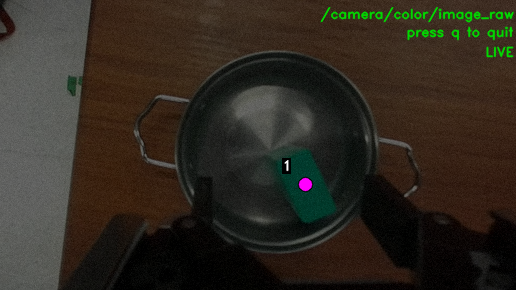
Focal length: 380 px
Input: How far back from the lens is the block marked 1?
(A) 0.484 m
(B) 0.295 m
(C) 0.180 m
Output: (C) 0.180 m
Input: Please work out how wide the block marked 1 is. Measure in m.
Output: 0.020 m
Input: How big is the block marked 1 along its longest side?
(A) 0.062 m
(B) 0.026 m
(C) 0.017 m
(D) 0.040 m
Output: (D) 0.040 m
